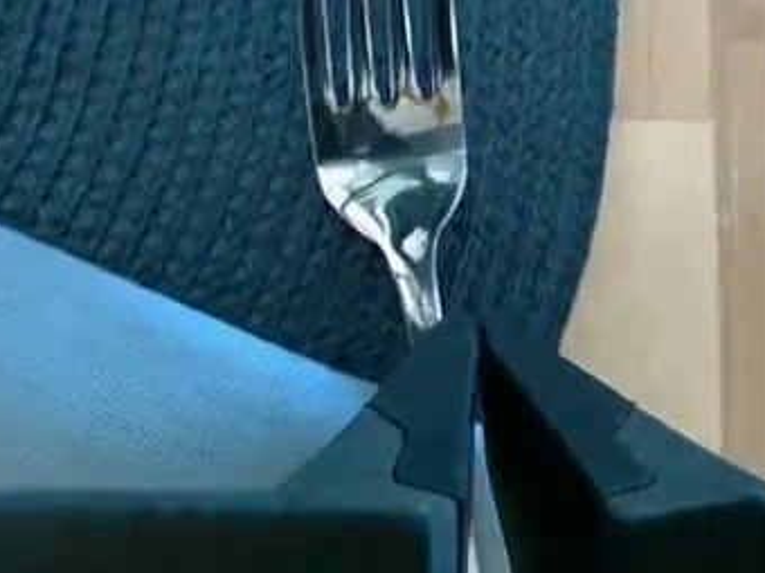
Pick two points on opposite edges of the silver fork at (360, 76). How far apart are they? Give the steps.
True size: about 2.6 cm
Edge pixels: (305, 79), (460, 71)
Size in the image = sqrt((460 - 305)^2 + (79 - 71)^2) = 155 px
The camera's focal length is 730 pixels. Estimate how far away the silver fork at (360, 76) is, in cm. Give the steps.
Depth = focal length * true size / size in the image = 730 * 2.6 / 155 = 12.2 cm
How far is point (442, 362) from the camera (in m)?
0.086
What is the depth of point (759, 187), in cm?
14.9
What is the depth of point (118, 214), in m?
0.112
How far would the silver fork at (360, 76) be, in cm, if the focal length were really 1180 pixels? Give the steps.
Depth = focal length * true size / size in the image = 1180 * 2.6 / 155 = 19.8 cm
